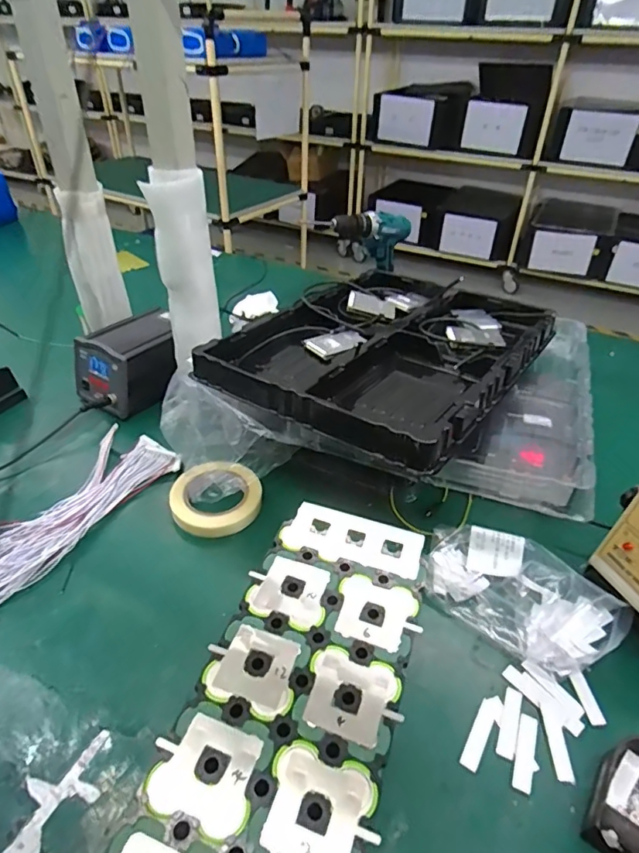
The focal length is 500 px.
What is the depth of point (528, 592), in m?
0.536
